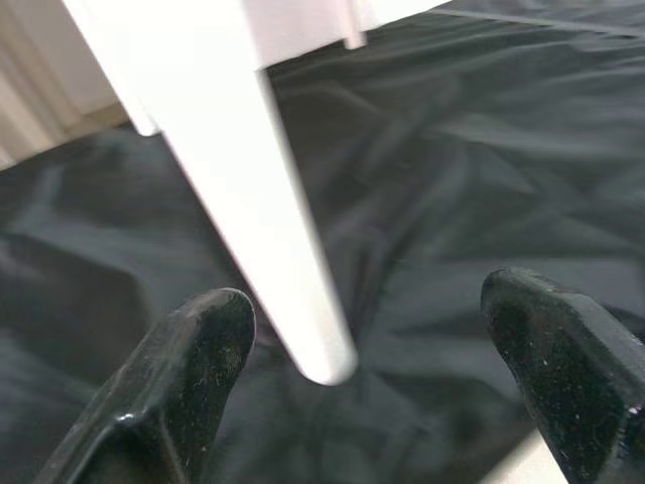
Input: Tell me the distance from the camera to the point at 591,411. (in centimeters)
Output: 6.5 cm.
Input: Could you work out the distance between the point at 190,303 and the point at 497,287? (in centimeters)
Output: It's about 6.8 cm.
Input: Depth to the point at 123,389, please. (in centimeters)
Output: Depth: 6.1 cm.
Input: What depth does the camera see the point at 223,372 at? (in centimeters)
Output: Roughly 8.5 cm.
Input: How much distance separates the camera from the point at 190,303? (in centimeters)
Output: The point at 190,303 sits about 8.1 cm away.
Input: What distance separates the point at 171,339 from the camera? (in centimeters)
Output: That's 7.0 cm.
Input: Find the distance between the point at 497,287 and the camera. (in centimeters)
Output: Close to 9.5 cm.
